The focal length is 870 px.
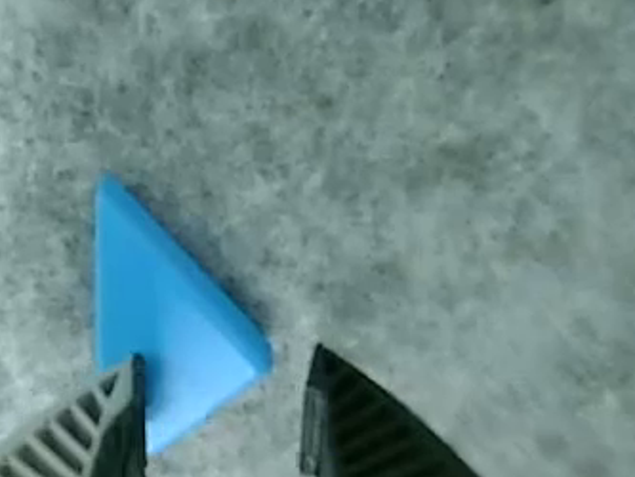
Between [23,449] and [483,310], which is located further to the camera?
[483,310]

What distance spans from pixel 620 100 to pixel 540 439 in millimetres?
50

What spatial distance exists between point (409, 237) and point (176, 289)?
0.102ft

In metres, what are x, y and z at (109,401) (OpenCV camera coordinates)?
(-0.026, 0.020, 0.105)

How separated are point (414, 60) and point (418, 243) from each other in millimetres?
24

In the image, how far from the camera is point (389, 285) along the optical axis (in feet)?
0.386

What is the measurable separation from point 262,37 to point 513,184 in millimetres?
37

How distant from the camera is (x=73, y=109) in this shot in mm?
103

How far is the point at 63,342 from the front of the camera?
0.115 metres

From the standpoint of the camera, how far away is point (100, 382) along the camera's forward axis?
0.352 feet

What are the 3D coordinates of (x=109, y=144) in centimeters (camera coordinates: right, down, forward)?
(-2.6, -1.2, 10.6)

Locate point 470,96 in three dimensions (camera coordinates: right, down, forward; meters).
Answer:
(0.018, -0.017, 0.109)

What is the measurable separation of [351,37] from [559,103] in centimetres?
2.7

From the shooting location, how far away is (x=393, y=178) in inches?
4.40

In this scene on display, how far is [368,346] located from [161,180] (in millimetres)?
37

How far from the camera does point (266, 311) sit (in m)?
0.117

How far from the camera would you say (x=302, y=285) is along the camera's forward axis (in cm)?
11.6

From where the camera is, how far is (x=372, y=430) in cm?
10.5

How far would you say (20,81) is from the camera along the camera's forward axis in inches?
3.99
